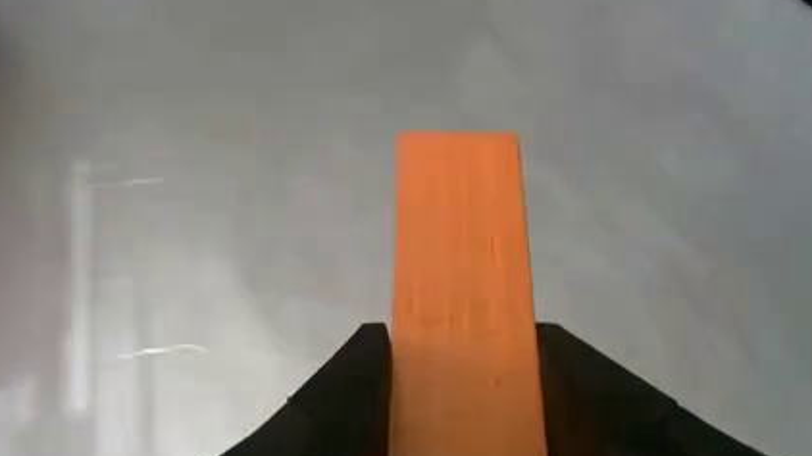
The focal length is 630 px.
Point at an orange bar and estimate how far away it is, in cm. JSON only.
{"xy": [466, 439], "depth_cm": 9.0}
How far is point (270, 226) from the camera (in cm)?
22.7
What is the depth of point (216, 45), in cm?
29.4
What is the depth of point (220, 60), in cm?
28.7
